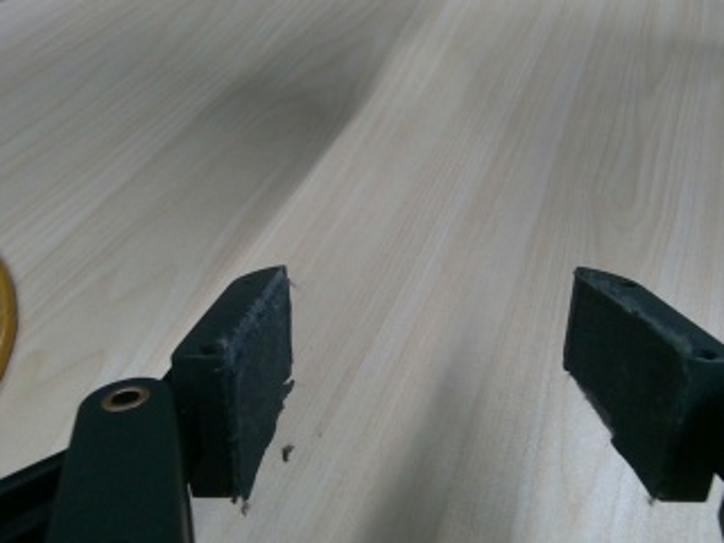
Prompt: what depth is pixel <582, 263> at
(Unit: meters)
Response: ~0.199 m.

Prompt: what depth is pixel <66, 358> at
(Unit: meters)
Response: ~0.183 m.

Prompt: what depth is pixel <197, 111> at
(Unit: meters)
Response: ~0.270 m.

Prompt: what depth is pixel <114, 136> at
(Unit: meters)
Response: ~0.259 m.

